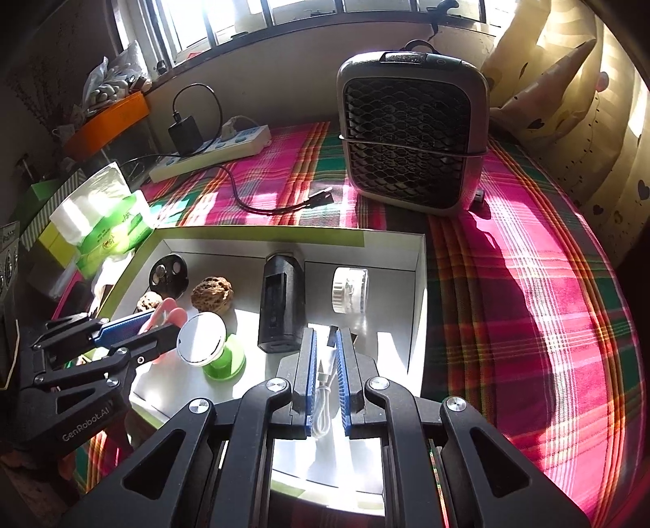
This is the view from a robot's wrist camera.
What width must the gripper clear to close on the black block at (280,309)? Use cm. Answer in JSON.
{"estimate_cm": 2.7}
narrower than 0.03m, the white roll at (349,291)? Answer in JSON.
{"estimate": true}
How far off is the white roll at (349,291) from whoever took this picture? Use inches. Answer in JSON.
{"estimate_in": 5.3}
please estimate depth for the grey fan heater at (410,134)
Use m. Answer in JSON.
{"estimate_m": 0.147}
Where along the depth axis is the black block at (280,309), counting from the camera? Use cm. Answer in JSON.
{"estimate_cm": 14.1}
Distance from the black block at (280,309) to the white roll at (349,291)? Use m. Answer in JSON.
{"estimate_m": 0.041}
